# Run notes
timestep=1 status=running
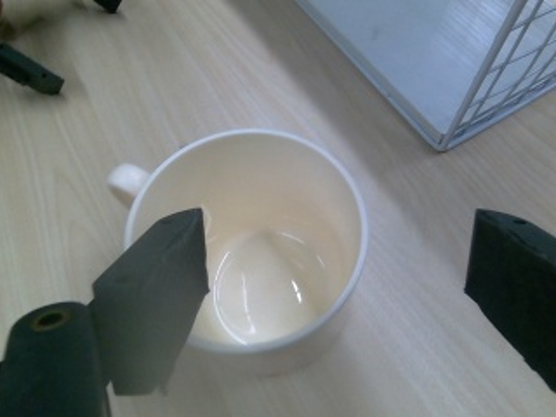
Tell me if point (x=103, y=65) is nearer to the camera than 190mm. Nope
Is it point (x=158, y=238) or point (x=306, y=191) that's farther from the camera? I think point (x=306, y=191).
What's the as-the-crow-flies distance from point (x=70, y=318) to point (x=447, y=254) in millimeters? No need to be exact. I get 196mm.
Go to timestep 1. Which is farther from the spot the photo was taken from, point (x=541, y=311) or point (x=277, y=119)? That's point (x=277, y=119).
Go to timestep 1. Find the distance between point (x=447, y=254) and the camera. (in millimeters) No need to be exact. Around 210mm.
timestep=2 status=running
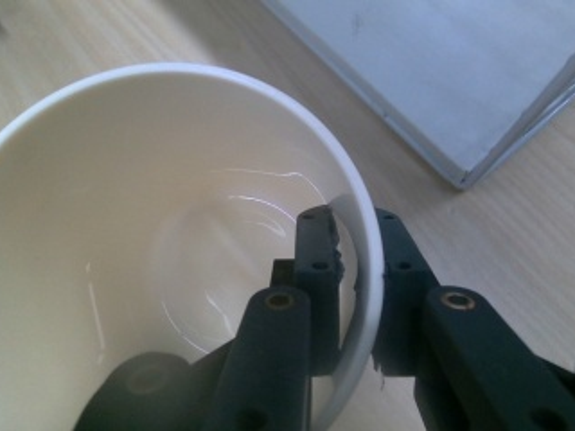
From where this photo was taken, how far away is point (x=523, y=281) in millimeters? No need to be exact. 169mm or so.
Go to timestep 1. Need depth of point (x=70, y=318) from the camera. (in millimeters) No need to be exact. 63mm.
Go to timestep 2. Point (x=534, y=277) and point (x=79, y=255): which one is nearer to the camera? Point (x=79, y=255).
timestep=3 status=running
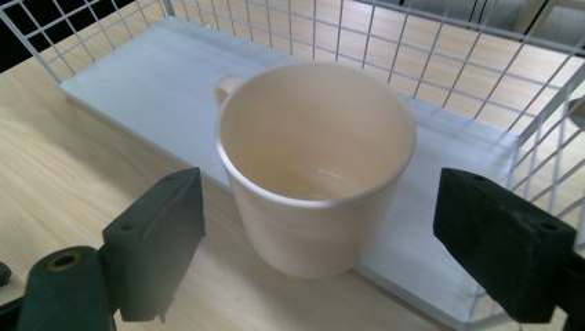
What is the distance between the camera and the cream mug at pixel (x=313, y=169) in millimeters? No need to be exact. Estimated at 198mm.
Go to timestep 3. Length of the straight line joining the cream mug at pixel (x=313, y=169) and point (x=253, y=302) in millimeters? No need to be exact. I'd say 91mm.
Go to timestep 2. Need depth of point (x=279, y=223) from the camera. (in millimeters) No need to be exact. 173mm, roughly.
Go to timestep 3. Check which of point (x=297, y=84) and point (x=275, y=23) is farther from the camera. Point (x=275, y=23) is the farther one.
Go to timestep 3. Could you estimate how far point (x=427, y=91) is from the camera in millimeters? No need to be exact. It's 271mm away.
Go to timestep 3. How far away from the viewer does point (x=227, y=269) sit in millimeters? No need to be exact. Maybe 195mm.
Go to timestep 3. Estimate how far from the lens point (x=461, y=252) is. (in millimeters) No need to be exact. It's roughly 88mm from the lens.
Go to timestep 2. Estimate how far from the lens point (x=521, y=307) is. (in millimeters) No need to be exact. Roughly 165mm.
